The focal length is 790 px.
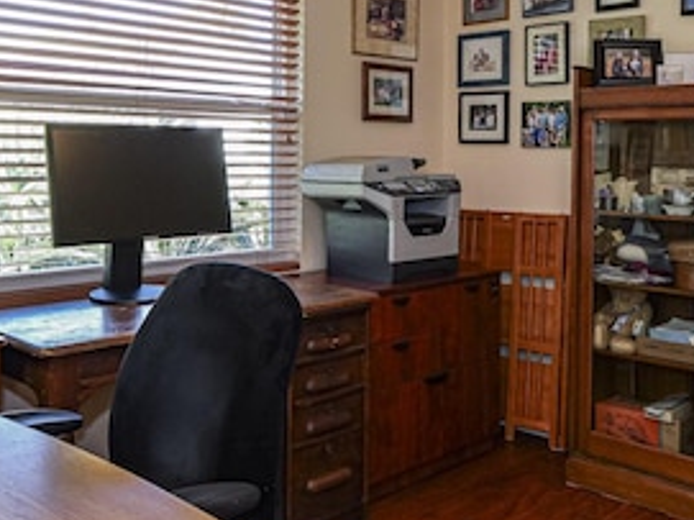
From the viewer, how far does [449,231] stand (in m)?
3.30

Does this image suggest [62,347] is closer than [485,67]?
Yes

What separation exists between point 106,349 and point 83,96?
1019 millimetres

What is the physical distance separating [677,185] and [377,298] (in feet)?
4.01

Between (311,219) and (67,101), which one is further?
(311,219)

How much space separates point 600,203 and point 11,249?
2106 millimetres

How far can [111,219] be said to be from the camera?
2717 mm

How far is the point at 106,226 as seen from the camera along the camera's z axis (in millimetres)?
2708

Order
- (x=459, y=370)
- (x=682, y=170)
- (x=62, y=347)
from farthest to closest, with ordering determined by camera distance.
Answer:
1. (x=459, y=370)
2. (x=682, y=170)
3. (x=62, y=347)

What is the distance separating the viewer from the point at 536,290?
362 cm

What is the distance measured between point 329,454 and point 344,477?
0.10 meters

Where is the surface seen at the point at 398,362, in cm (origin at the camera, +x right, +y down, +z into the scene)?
(22, 38, 317)

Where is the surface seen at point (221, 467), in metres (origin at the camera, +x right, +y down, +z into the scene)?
(-0.24, 0.41, 1.78)

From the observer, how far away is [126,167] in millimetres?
2754

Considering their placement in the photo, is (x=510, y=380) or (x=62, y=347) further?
(x=510, y=380)

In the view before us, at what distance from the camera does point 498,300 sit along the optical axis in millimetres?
3594

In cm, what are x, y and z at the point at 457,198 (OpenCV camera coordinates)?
(47, -26, 332)

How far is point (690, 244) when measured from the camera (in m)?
2.85

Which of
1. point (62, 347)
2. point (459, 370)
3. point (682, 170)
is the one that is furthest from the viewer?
point (459, 370)

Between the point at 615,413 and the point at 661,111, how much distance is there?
1.20 meters

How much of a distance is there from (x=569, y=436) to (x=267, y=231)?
4.91 feet

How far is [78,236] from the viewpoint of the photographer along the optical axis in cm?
265

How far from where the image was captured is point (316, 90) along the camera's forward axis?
3.50 meters
